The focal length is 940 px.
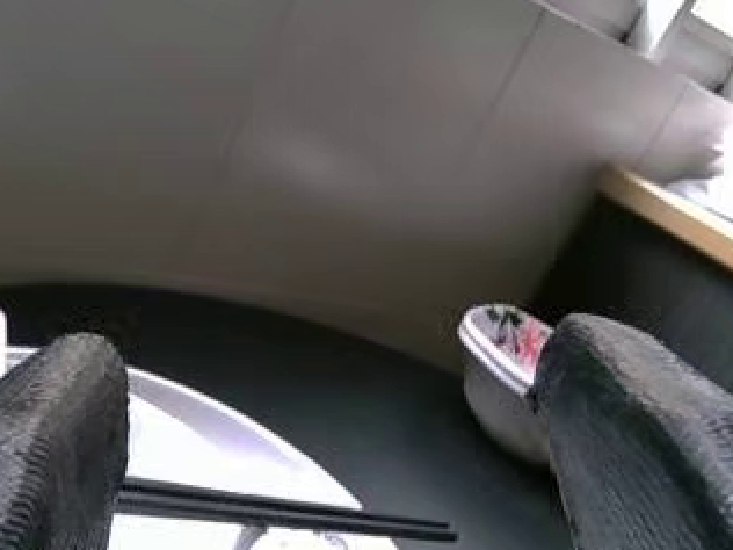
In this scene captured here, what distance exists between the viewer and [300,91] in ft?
1.869

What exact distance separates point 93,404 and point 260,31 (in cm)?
47.3

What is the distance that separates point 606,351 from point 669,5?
826mm

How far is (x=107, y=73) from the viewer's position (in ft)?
1.589

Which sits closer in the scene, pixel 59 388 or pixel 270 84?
pixel 59 388

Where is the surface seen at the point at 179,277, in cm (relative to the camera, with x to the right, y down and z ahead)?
(-12.0, 0.1, 58.8)

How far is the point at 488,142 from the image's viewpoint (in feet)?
2.319

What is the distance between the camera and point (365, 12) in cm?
56.8

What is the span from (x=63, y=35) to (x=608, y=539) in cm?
43.5

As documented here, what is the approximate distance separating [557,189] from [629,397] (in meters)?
0.718

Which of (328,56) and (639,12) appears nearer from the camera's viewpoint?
(328,56)

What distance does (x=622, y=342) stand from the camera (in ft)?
0.302

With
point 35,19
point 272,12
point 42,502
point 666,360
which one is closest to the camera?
point 42,502

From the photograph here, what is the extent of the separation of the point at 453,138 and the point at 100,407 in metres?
0.611

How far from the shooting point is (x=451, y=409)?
24.73 inches

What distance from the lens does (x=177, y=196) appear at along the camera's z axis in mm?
554

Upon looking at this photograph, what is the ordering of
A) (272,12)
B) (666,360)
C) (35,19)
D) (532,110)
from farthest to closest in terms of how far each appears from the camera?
(532,110), (272,12), (35,19), (666,360)

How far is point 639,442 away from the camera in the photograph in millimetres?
80

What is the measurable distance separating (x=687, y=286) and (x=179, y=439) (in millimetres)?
521

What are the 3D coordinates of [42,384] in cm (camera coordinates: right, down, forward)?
(-2.9, 1.0, 8.0)

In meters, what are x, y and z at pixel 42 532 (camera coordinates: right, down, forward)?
(-0.023, 0.018, 0.063)

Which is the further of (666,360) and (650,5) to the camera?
(650,5)

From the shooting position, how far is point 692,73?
0.935 metres
